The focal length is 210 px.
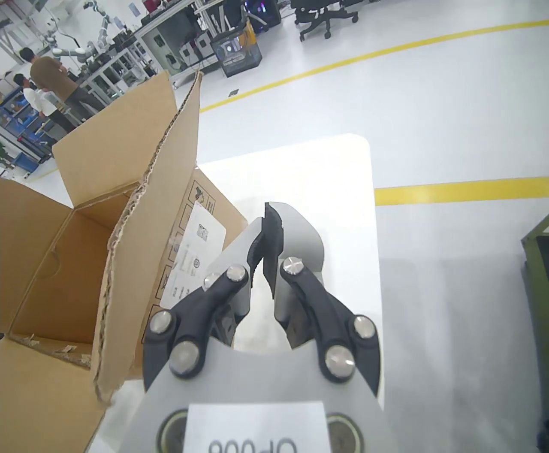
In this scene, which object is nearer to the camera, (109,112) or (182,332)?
(182,332)

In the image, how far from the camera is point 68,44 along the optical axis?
11.874 ft

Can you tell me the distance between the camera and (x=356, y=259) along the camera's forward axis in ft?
0.906

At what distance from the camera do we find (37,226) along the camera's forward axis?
0.339m

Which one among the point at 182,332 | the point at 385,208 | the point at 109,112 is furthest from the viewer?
the point at 385,208

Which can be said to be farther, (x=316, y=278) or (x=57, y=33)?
(x=57, y=33)

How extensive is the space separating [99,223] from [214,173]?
0.274 metres

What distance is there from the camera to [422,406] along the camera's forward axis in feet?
1.825

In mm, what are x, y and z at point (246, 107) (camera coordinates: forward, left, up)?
(2017, 179, 1113)

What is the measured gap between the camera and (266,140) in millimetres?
1600

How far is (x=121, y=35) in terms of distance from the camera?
3.405 m

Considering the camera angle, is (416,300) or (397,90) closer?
(416,300)

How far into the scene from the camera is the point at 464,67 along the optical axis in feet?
3.805

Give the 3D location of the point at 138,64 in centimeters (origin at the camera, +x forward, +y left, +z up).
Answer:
(380.1, 241.6, 302.4)

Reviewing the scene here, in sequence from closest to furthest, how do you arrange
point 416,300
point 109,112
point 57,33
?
point 109,112 → point 416,300 → point 57,33

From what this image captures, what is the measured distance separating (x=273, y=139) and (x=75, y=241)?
4.682ft

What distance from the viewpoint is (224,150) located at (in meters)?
1.768

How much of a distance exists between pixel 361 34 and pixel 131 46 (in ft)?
12.672

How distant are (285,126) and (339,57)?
1.000 metres

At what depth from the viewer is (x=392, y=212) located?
906 millimetres

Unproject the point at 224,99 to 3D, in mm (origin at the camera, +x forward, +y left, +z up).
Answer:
(2344, 459, 1396)

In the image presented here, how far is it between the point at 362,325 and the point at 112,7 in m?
5.965
